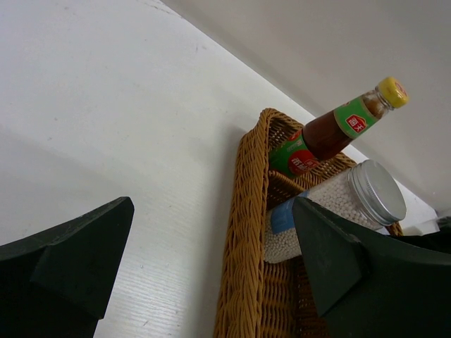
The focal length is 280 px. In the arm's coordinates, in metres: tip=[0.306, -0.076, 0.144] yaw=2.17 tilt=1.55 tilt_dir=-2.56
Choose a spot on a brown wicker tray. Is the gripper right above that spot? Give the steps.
Brown wicker tray: pixel (251, 298)
Spot straight below the gripper: (126, 269)
Offset right in the image: about 0.084 m
Offset up in the image: about -0.025 m
Image right, in the arm's axes = (cos(yaw), sin(yaw)) = (cos(2.17), sin(2.17)) = (-0.564, 0.826)
Image up, in the arm's axes = (-sin(yaw), cos(yaw)) = (-0.826, -0.564)
Move = offset right * image right + offset up * image up = 0.084 * (-0.564, 0.826) + (-0.025) * (-0.826, -0.564) = (-0.027, 0.083) m
New position = tip + move = (0.306, -0.076) + (-0.027, 0.083) = (0.279, 0.007) m
Distance to move = sqrt((-0.027)^2 + 0.083^2) = 0.087 m
Lined up (within 0.02 m)? 0.087 >= 0.02, so no
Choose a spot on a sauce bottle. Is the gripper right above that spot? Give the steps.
Sauce bottle: pixel (326, 135)
Spot straight below the gripper: (126, 269)
Offset right in the image: about 0.158 m
Offset up in the image: about 0.149 m
Image right, in the arm's axes = (cos(yaw), sin(yaw)) = (cos(2.17), sin(2.17)) = (-0.564, 0.826)
Image up, in the arm's axes = (-sin(yaw), cos(yaw)) = (-0.826, -0.564)
Move = offset right * image right + offset up * image up = 0.158 * (-0.564, 0.826) + 0.149 * (-0.826, -0.564) = (-0.212, 0.046) m
New position = tip + move = (0.306, -0.076) + (-0.212, 0.046) = (0.094, -0.030) m
Distance to move = sqrt((-0.212)^2 + 0.046^2) = 0.217 m
Lined up (within 0.02 m)? 0.217 >= 0.02, so no
